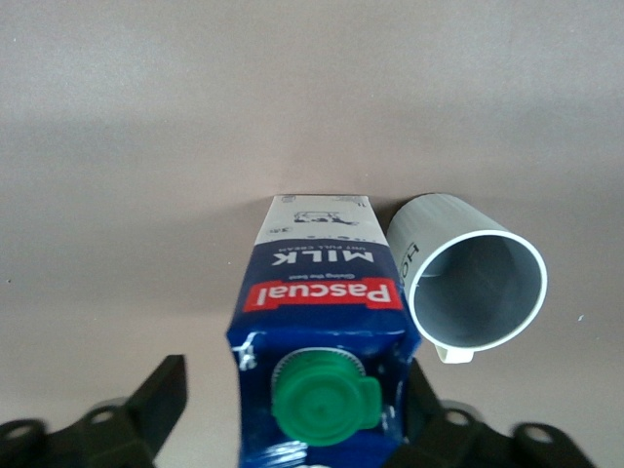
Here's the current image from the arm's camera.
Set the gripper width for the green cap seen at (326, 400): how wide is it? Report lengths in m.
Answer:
approx. 0.035 m
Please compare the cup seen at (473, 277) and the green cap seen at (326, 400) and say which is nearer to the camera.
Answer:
the green cap
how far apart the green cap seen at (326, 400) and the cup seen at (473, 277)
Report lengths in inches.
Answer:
approx. 8.8 in
